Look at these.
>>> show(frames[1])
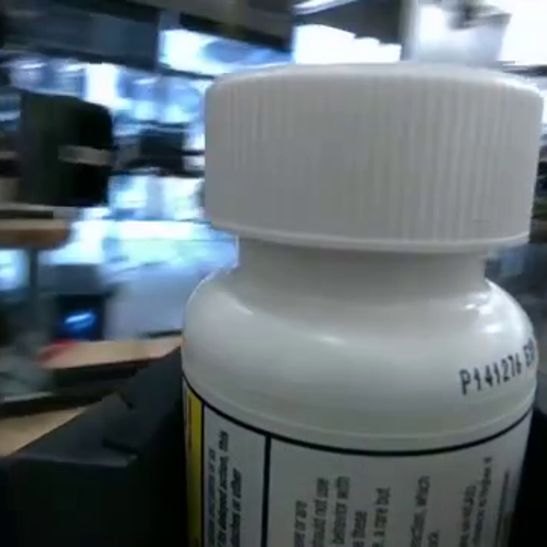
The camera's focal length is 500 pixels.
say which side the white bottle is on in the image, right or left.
right
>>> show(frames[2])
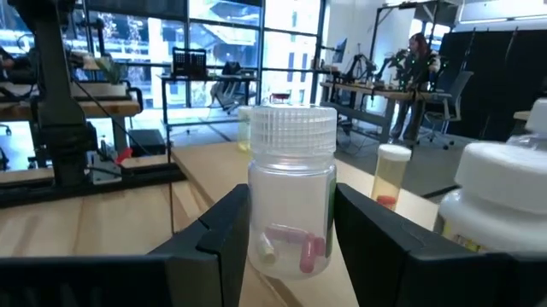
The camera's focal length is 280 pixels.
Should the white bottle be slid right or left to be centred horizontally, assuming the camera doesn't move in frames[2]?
left
